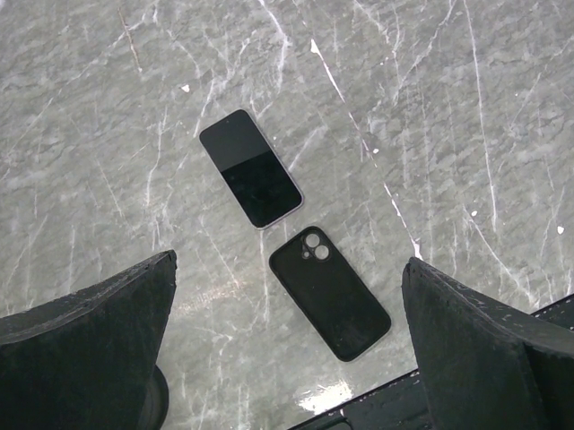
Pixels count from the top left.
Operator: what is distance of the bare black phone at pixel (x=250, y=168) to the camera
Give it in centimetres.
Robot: 48.3 centimetres
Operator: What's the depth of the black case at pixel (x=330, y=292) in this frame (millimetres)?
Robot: 449 millimetres
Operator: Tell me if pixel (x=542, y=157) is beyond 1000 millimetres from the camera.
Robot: No
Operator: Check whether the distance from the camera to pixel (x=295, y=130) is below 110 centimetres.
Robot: Yes
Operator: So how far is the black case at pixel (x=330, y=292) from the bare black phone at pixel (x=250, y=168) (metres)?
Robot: 0.179 metres
